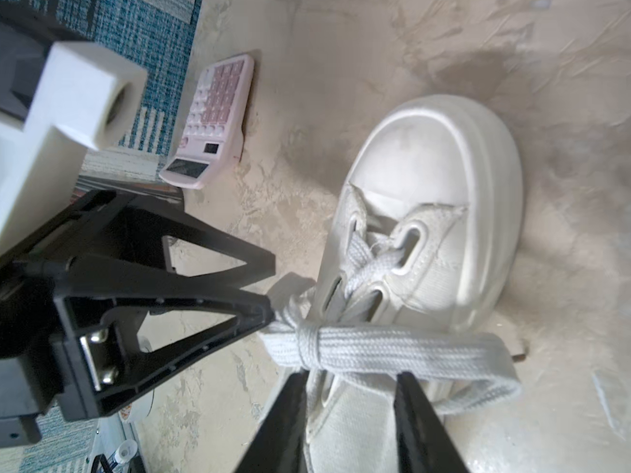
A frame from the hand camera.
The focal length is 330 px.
Relative to the gripper's fingertips, which is farther away, the pink calculator or the knot?
the pink calculator
Would a rightward motion of the gripper carry it away from the white sneaker? Yes or no?
no
Moving the white sneaker toward the knot: up or down, as seen in the picture?
down
i'm wondering: would 37 mm forward take the fingertips past the white sneaker? Yes or no?
no
